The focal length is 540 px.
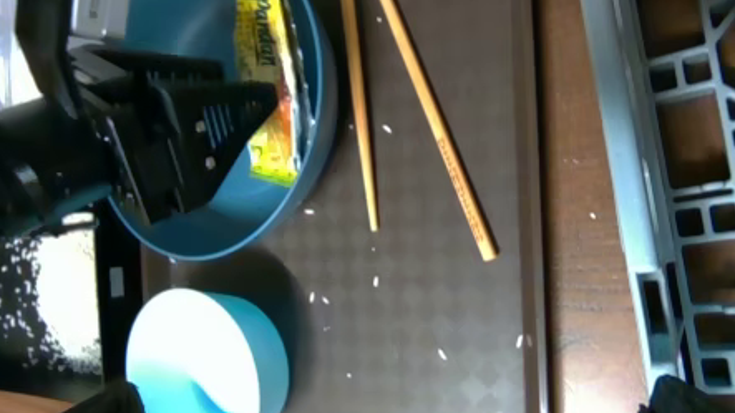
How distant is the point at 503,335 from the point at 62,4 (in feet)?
0.850

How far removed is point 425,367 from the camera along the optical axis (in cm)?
30.9

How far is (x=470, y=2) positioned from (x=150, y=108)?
177mm

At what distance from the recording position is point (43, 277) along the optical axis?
50.0 centimetres

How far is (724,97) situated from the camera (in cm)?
22.7

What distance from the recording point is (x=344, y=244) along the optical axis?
1.106ft

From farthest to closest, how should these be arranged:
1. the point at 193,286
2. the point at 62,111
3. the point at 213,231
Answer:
the point at 193,286 → the point at 213,231 → the point at 62,111

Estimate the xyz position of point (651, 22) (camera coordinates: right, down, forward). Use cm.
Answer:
(13.4, -8.7, 25.2)

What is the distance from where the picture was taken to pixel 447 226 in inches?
11.93

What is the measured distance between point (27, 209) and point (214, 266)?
158 mm

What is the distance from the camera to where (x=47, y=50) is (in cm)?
23.9

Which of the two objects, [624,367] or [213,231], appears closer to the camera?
[624,367]

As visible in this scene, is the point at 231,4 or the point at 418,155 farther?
the point at 231,4

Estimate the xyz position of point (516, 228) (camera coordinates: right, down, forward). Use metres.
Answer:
(0.079, 0.012, 0.283)

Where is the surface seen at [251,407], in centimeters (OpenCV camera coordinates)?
(-8.2, 14.1, 37.5)

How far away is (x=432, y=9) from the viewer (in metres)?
0.309

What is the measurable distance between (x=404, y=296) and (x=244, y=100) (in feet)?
0.470

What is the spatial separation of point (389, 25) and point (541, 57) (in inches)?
3.67

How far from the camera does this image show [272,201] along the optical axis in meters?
0.360

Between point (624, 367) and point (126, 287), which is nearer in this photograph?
point (624, 367)

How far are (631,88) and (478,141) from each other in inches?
4.88

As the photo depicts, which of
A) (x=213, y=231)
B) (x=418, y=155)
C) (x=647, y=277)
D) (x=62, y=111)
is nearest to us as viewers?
(x=647, y=277)

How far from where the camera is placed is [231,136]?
298mm
